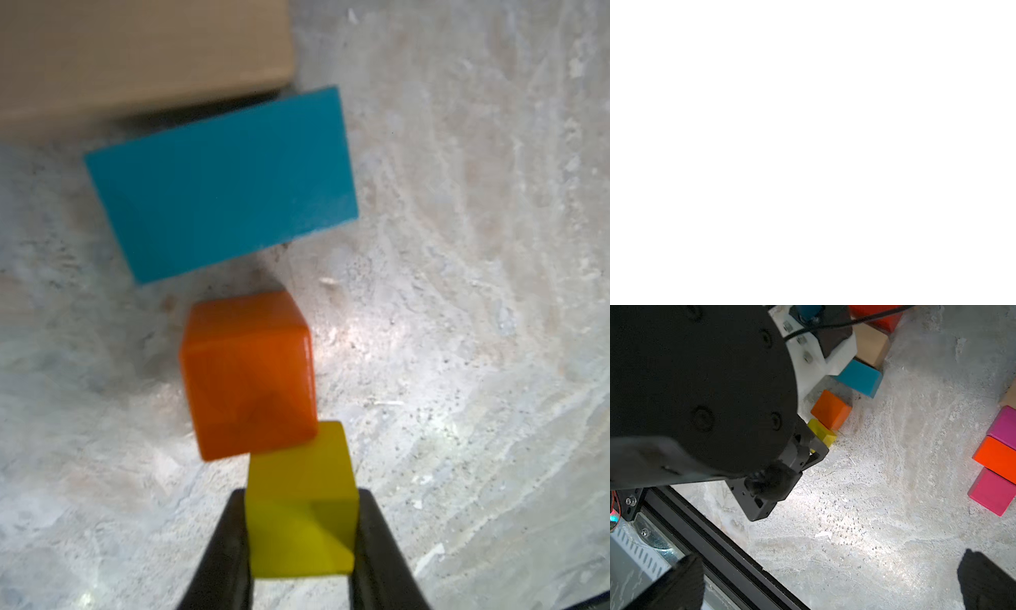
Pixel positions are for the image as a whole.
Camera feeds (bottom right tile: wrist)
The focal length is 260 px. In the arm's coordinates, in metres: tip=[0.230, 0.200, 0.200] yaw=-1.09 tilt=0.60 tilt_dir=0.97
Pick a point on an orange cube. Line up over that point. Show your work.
Orange cube: pixel (832, 410)
Spot straight below the gripper: (885, 500)
Gap right in the image ≈ -0.055 m
Gap up in the image ≈ 0.090 m
Image right, in the arm's axes = (cos(yaw), sin(yaw)) = (cos(-1.09), sin(-1.09)) = (0.462, -0.887)
Image up, in the arm's axes = (-sin(yaw), cos(yaw)) = (0.887, 0.462)
Move = gap right × image right + gap up × image up = -0.055 × (0.462, -0.887) + 0.090 × (0.887, 0.462) = (0.054, 0.090) m
Goal = tip + move = (0.230, 0.200) + (0.054, 0.090) = (0.284, 0.290) m
Distance to move = √(0.054² + 0.090²) = 0.105 m
Lined up before the move (within 0.02 m)? 0.105 ≥ 0.02, so no
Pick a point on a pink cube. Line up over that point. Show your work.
Pink cube: pixel (992, 489)
Spot straight below the gripper: (885, 500)
Gap right in the image ≈ 0.097 m
Gap up in the image ≈ 0.016 m
Image right, in the arm's axes = (cos(yaw), sin(yaw)) = (cos(-1.09), sin(-1.09)) = (0.462, -0.887)
Image up, in the arm's axes = (-sin(yaw), cos(yaw)) = (0.887, 0.462)
Move = gap right × image right + gap up × image up = 0.097 × (0.462, -0.887) + 0.016 × (0.887, 0.462) = (0.059, -0.079) m
Goal = tip + move = (0.230, 0.200) + (0.059, -0.079) = (0.289, 0.121) m
Distance to move = √(0.059² + (-0.079)²) = 0.099 m
Lined up before the move (within 0.02 m)? 0.099 ≥ 0.02, so no
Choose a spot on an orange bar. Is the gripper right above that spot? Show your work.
Orange bar: pixel (1008, 461)
Spot straight below the gripper: (885, 500)
Gap right in the image ≈ 0.110 m
Gap up in the image ≈ 0.040 m
Image right, in the arm's axes = (cos(yaw), sin(yaw)) = (cos(-1.09), sin(-1.09)) = (0.462, -0.887)
Image up, in the arm's axes = (-sin(yaw), cos(yaw)) = (0.887, 0.462)
Move = gap right × image right + gap up × image up = 0.110 × (0.462, -0.887) + 0.040 × (0.887, 0.462) = (0.086, -0.079) m
Goal = tip + move = (0.230, 0.200) + (0.086, -0.079) = (0.316, 0.121) m
Distance to move = √(0.086² + (-0.079)²) = 0.117 m
Lined up (within 0.02 m)? 0.117 ≥ 0.02, so no
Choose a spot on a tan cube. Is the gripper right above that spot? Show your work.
Tan cube: pixel (872, 344)
Spot straight below the gripper: (885, 500)
Gap right in the image ≈ -0.010 m
Gap up in the image ≈ 0.149 m
Image right, in the arm's axes = (cos(yaw), sin(yaw)) = (cos(-1.09), sin(-1.09)) = (0.462, -0.887)
Image up, in the arm's axes = (-sin(yaw), cos(yaw)) = (0.887, 0.462)
Move = gap right × image right + gap up × image up = -0.010 × (0.462, -0.887) + 0.149 × (0.887, 0.462) = (0.128, 0.078) m
Goal = tip + move = (0.230, 0.200) + (0.128, 0.078) = (0.358, 0.278) m
Distance to move = √(0.128² + 0.078²) = 0.150 m
Lined up (within 0.02 m)? 0.150 ≥ 0.02, so no
